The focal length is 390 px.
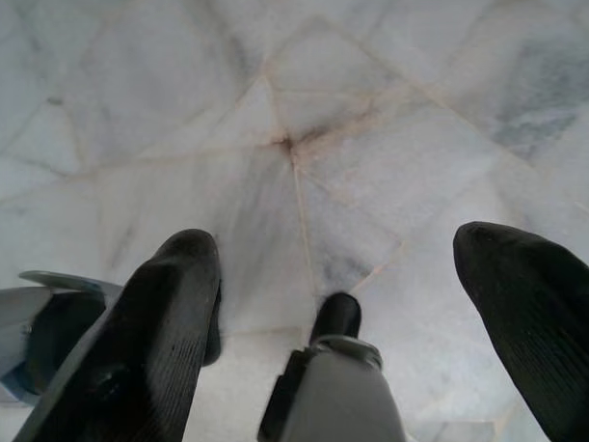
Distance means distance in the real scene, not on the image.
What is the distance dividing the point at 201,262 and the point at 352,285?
0.57 meters

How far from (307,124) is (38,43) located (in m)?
0.63

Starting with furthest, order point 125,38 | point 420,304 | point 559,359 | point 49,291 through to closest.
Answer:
1. point 125,38
2. point 420,304
3. point 49,291
4. point 559,359

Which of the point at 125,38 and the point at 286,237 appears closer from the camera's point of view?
the point at 286,237

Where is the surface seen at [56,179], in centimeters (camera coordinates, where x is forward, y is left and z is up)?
(73.5, 45.2, 8.0)

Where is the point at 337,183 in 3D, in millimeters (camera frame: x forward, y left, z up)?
(658, -73, 63)

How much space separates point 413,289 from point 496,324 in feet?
1.87

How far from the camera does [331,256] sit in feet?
2.12

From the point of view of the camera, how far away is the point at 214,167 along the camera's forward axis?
687mm

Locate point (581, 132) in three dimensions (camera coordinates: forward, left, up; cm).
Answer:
(62.6, -46.9, 14.4)

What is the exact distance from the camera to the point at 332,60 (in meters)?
0.68

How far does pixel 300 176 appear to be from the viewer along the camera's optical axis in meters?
0.67

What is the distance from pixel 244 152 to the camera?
0.68 meters

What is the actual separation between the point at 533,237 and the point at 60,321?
0.33m

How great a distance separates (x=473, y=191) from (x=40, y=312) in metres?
0.61

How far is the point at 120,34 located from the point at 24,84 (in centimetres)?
23.5

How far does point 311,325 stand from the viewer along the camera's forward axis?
0.64m

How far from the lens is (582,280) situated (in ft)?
0.21

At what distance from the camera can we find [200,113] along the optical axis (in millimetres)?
702

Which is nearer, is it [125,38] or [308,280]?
[308,280]

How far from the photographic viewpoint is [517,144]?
2.083ft

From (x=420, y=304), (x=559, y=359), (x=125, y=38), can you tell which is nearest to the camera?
(x=559, y=359)

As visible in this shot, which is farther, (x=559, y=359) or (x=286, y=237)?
(x=286, y=237)
